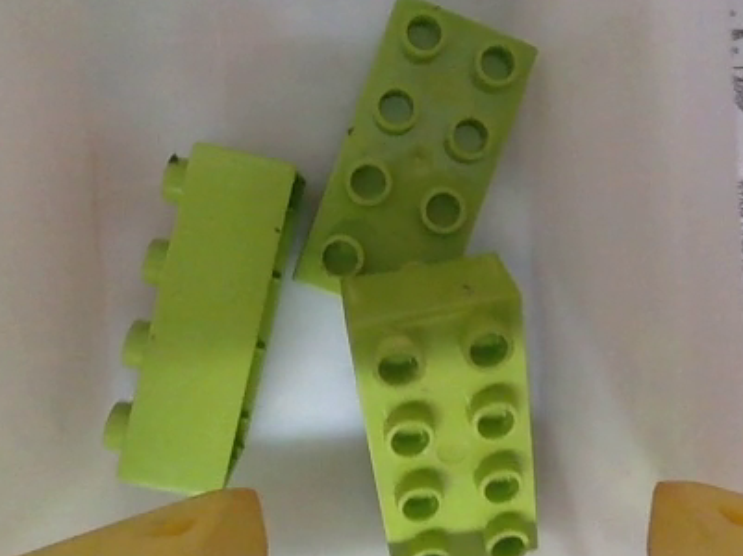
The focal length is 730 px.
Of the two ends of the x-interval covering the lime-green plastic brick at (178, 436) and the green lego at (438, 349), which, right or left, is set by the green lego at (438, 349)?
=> right
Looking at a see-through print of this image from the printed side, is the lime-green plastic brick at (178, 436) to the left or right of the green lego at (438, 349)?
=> left
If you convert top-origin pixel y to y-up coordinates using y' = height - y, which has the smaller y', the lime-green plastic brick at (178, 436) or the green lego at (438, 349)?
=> the lime-green plastic brick
